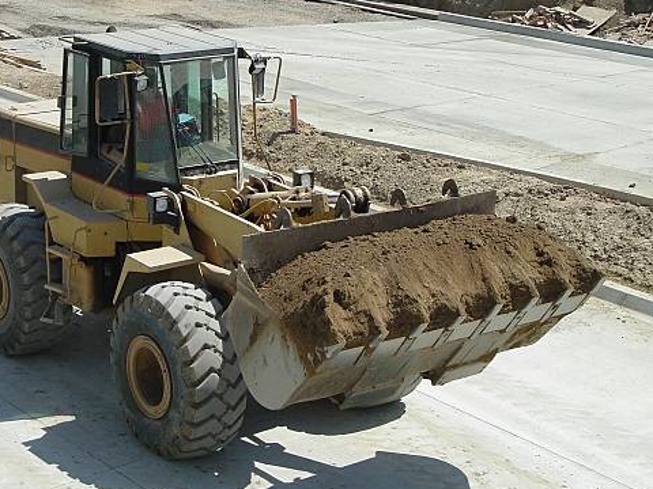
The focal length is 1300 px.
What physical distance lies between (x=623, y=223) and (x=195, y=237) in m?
6.62

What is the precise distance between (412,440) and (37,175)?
11.5ft

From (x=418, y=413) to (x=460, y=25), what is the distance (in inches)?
932

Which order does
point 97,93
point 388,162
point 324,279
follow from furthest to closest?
point 388,162 > point 97,93 > point 324,279

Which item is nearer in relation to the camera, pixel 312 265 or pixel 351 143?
pixel 312 265

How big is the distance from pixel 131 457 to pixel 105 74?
275 centimetres

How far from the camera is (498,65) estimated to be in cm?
2571

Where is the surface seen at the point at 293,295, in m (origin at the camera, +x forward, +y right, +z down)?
(7.51, -0.19, 0.29)

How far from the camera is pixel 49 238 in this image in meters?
9.66

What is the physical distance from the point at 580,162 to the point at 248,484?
10.6 meters

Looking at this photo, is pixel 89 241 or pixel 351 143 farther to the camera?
pixel 351 143

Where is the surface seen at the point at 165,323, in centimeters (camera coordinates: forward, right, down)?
(806, -100, 49)

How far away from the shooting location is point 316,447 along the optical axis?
8802 millimetres

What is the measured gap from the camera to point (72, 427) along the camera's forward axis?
8896 millimetres

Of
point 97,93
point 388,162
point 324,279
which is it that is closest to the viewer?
point 324,279

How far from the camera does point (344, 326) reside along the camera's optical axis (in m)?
7.23

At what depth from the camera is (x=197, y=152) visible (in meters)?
9.25

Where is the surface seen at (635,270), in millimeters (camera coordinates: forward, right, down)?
(12754, 3017, 258)

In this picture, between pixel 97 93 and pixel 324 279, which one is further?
pixel 97 93

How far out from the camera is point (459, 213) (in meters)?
8.80

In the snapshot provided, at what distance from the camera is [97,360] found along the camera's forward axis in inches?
396

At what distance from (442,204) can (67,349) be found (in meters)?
3.40

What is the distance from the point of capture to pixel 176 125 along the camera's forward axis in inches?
356
